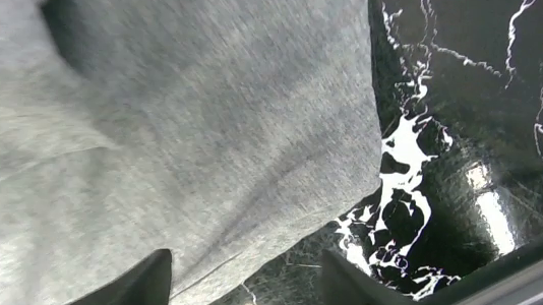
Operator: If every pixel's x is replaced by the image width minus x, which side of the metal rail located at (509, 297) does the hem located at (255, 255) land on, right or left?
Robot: Right.
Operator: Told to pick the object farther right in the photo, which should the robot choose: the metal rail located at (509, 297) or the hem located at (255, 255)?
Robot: The metal rail.
